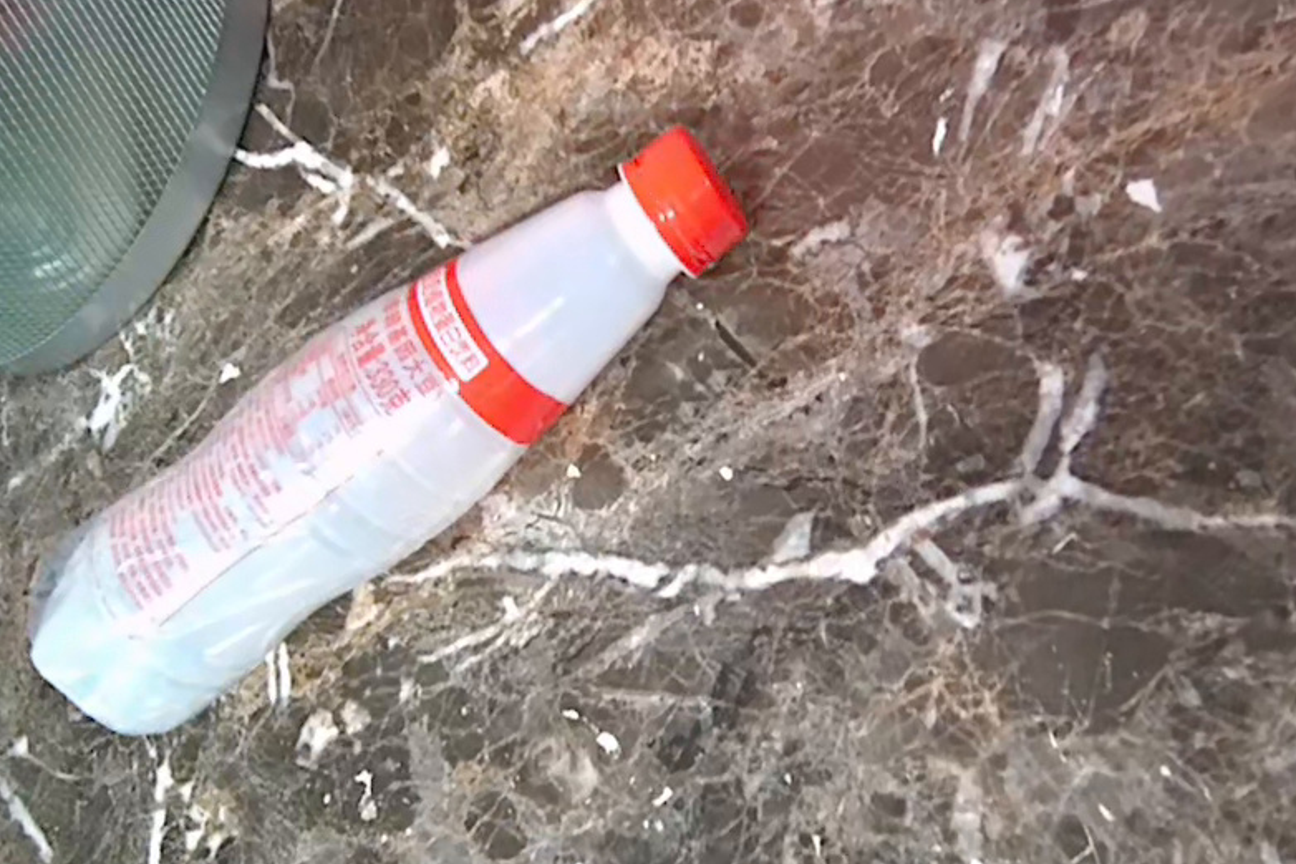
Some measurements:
<question>In a mirrored copy of the camera image, which side of the red cap seen at column 675, row 184 would the milky white plastic bottle seen at column 377, row 433 appear on: left or right?</question>
<answer>right</answer>
<question>Starting above the red cap seen at column 675, row 184, does the gripper need to move left in the image to reach the milky white plastic bottle seen at column 377, row 433?</question>
<answer>yes</answer>
